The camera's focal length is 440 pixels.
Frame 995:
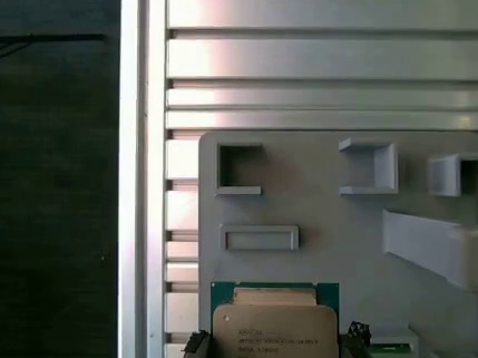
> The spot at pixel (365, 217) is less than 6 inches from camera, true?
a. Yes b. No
b.
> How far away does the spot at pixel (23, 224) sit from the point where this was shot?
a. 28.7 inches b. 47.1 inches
b.
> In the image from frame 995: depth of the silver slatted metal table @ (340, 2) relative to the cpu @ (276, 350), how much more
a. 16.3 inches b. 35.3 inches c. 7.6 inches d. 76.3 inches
c.
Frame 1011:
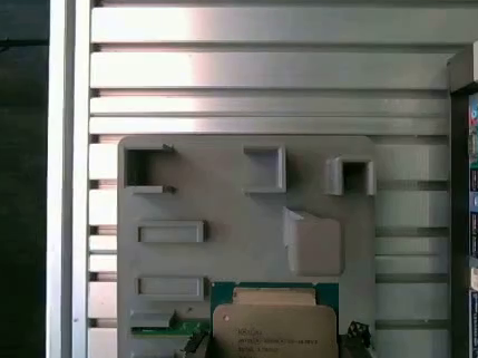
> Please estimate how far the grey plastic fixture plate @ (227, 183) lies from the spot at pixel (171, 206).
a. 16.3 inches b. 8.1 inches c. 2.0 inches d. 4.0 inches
c.
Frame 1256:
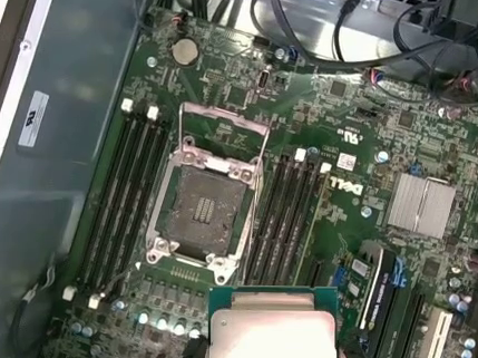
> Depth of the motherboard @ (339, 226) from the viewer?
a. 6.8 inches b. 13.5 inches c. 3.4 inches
b.
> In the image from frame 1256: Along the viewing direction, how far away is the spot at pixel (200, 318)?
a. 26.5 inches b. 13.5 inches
b.
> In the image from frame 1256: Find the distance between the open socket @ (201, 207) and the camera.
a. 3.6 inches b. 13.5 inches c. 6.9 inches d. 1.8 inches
b.
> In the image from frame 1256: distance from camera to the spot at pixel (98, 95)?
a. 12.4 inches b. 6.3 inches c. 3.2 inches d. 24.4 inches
a.
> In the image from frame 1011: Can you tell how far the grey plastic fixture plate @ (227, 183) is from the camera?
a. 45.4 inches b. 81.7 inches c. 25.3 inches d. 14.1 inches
d.
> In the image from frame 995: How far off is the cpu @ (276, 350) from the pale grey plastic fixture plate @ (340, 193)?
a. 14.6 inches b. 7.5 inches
b.
